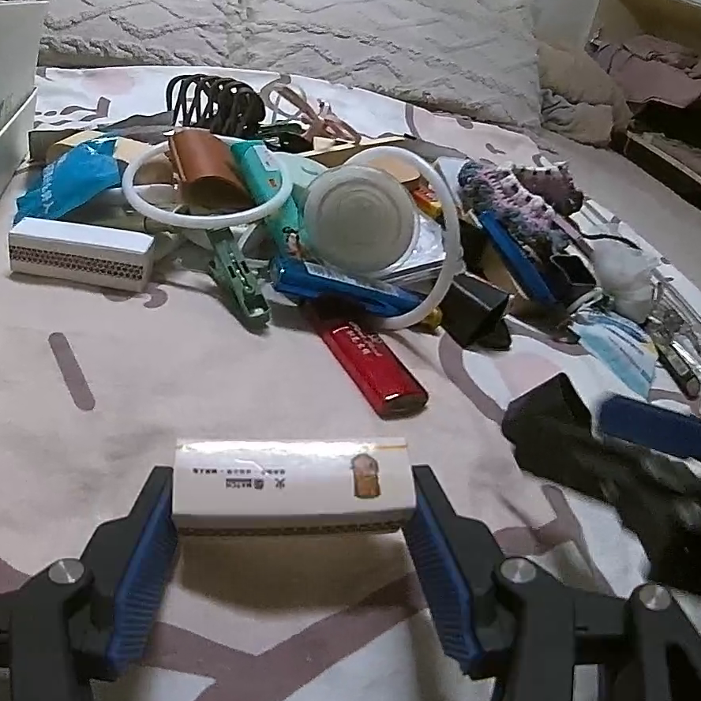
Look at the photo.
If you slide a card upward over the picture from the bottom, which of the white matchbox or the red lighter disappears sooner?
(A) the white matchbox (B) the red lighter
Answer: (A)
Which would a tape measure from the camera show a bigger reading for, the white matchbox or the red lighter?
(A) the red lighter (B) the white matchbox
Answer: (A)
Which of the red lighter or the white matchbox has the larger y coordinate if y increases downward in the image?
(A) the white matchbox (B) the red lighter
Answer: (A)
